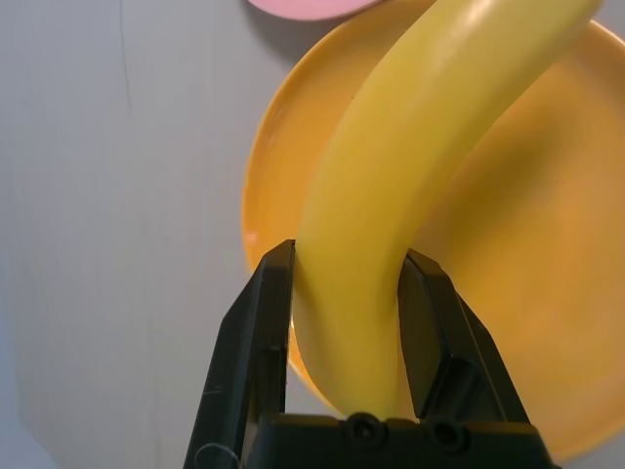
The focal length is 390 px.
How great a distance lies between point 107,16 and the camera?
336mm

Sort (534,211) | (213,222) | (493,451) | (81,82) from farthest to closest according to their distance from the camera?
1. (81,82)
2. (213,222)
3. (534,211)
4. (493,451)

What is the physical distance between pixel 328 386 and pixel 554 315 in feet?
0.302

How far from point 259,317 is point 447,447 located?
4.7 cm

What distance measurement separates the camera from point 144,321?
36.5cm

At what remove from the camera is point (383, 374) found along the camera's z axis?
0.123 metres

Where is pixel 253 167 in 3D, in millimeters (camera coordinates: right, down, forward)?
(-34, -40, 222)

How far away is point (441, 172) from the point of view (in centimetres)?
10.2

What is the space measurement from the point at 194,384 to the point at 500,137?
0.289 m

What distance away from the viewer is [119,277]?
388 mm

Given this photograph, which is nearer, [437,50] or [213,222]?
[437,50]

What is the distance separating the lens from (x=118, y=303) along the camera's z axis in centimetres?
39.5

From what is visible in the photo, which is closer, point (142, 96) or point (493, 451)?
point (493, 451)

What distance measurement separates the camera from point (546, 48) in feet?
0.299

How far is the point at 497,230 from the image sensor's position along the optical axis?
0.158 meters

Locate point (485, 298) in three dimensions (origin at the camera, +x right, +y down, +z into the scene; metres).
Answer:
(0.074, 0.026, 0.164)

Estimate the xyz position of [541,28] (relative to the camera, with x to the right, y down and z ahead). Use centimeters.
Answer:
(5.3, -4.8, 8.9)

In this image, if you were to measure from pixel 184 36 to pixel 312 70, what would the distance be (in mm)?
135

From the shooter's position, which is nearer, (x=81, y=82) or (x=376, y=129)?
(x=376, y=129)

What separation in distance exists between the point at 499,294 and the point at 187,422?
29.1cm

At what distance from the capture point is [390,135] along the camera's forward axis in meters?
0.099

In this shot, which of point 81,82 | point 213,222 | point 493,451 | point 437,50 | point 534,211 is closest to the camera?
point 493,451

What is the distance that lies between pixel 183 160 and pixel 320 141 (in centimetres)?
13.6
